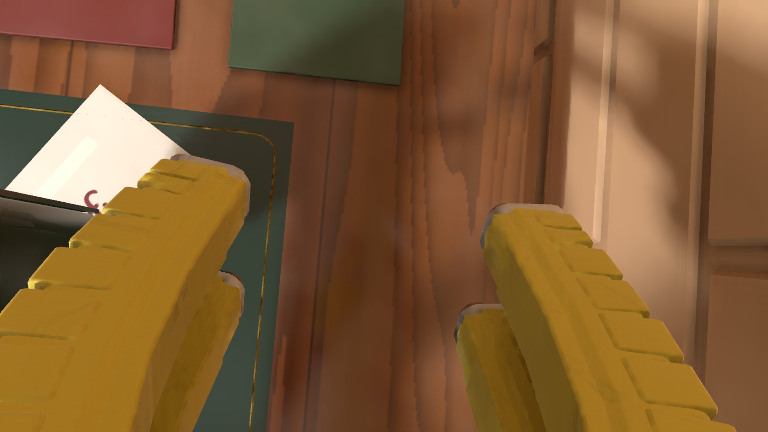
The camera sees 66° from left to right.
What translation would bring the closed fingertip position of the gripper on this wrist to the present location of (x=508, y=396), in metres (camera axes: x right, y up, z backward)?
(0.033, -0.026, 0.018)

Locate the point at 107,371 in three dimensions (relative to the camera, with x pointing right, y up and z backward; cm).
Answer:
(-3.6, -2.0, -7.8)

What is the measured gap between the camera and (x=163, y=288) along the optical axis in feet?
0.311

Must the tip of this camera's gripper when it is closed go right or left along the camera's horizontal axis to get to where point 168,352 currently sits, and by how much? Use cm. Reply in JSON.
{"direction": "left", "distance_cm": 2.8}

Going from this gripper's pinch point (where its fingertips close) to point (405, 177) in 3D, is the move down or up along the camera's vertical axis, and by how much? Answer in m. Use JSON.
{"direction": "up", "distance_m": 0.034}

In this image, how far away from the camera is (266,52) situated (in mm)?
305

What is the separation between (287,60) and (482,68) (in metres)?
0.107

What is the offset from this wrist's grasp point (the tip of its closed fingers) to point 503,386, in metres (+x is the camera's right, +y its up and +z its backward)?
(0.032, -0.024, 0.015)

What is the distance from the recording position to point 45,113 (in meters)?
0.288

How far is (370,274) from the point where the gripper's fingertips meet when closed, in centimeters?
16.6

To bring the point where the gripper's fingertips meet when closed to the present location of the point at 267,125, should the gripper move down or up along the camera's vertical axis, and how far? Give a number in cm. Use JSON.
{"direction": "up", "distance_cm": 6.0}

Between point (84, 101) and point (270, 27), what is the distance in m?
0.099

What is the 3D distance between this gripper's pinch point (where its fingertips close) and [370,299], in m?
0.168

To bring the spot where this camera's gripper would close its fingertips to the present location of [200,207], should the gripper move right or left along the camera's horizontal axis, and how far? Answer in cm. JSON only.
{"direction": "left", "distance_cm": 3.0}

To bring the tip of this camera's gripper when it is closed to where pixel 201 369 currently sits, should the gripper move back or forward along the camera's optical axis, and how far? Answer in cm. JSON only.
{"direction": "back", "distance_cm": 2.5}

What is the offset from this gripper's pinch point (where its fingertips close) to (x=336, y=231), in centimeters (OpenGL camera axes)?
(-1.9, 0.5, -16.4)

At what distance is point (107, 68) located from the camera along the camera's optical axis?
0.294 meters

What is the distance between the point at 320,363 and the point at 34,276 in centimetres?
22.6

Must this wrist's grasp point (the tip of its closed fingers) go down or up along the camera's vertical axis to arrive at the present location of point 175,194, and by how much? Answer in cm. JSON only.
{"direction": "up", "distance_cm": 1.8}

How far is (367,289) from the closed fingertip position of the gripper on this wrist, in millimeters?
167
